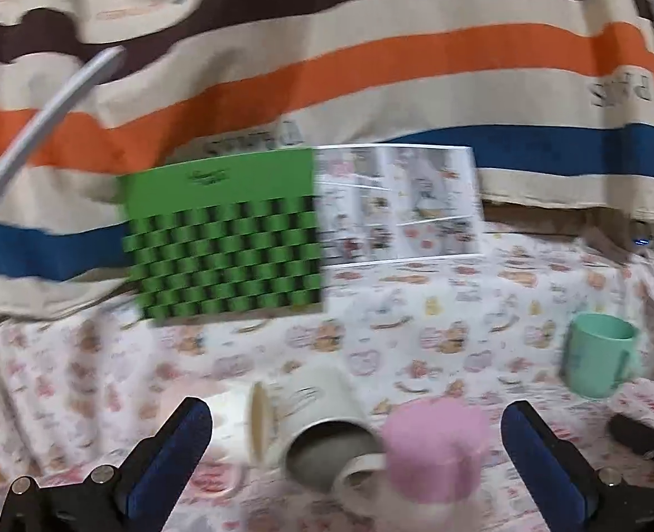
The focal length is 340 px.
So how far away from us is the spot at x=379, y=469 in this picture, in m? It's about 0.195 m away.
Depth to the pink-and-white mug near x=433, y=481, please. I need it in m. About 0.145 m from the camera.
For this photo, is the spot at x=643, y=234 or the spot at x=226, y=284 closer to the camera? It's the spot at x=226, y=284.
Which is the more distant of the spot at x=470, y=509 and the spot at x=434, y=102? The spot at x=434, y=102, I'd say.
